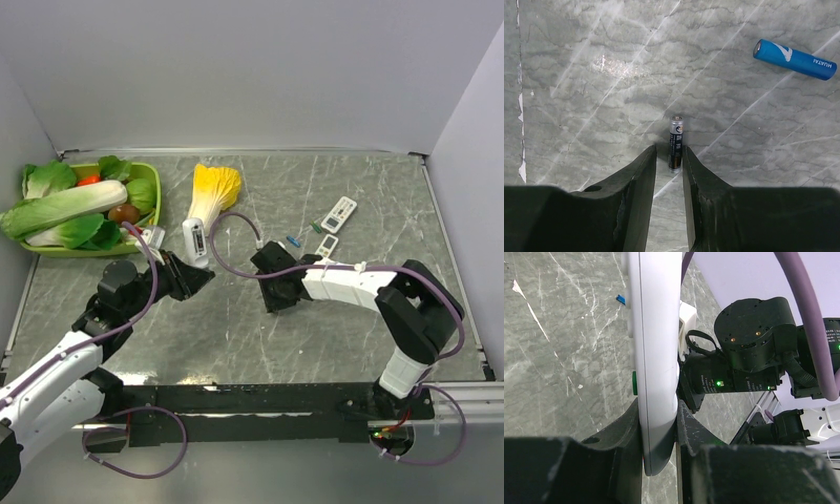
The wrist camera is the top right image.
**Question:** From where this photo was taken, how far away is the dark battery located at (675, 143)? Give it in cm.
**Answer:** 14.2 centimetres

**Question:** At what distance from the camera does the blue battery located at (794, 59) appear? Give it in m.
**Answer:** 0.108 metres

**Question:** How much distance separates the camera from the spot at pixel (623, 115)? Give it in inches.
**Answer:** 5.6 inches

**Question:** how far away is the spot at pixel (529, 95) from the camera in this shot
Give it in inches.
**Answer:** 5.6 inches

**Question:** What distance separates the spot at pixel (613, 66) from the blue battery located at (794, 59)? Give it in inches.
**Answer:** 4.1 inches

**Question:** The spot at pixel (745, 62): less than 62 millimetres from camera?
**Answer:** no

